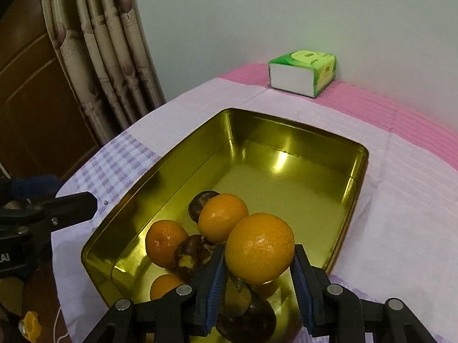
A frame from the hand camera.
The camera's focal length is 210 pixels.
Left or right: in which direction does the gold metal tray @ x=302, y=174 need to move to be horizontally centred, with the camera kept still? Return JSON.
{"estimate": "left"}

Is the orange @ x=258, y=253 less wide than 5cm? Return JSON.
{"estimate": true}

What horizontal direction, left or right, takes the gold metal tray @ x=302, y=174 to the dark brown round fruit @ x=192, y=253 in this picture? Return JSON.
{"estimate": "left"}

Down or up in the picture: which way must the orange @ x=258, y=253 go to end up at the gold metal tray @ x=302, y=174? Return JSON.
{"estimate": "up"}

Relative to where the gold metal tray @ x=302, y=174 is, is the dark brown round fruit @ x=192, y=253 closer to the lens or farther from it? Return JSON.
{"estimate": "closer"}

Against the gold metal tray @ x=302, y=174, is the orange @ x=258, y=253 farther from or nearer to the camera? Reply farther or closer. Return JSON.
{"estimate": "closer"}

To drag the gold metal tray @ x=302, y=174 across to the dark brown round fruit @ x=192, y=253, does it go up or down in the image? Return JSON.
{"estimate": "down"}

